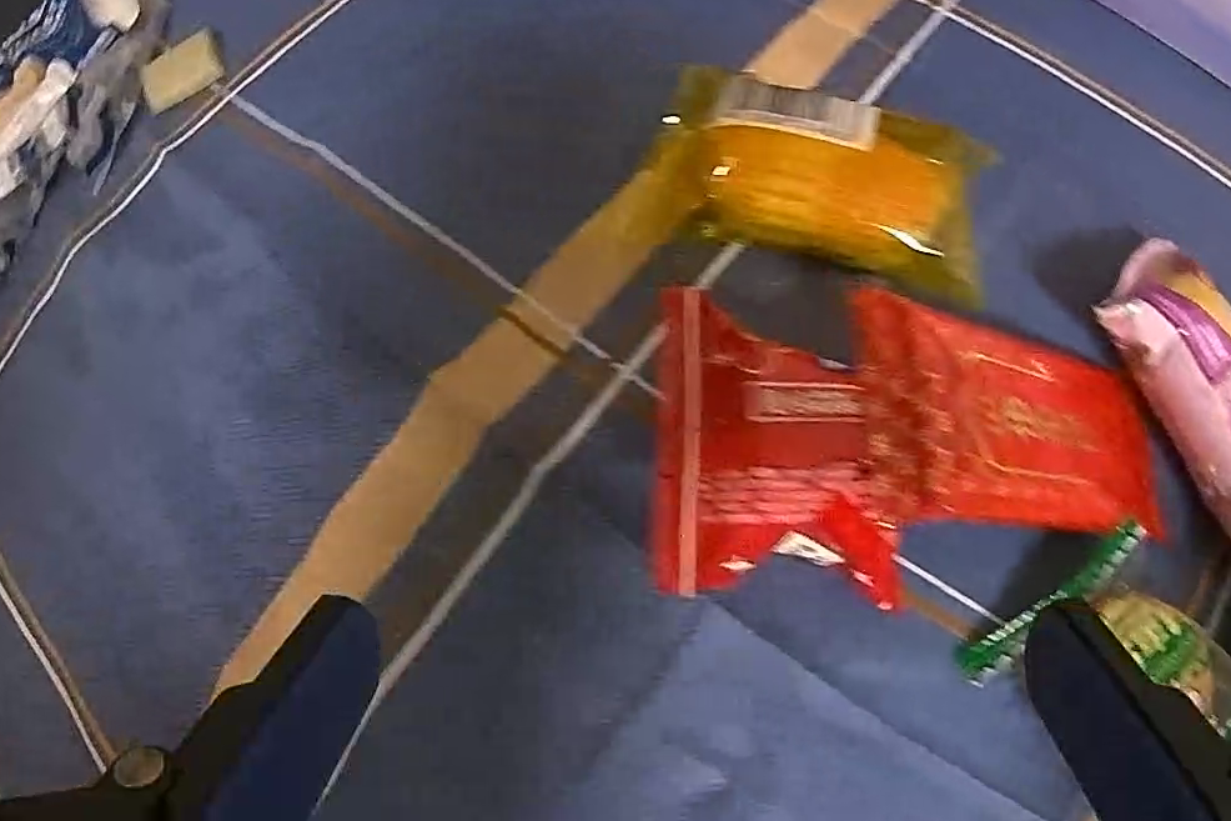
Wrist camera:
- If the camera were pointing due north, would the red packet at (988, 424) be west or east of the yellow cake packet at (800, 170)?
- East
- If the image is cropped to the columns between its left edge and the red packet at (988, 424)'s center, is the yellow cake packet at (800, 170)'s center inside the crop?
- Yes
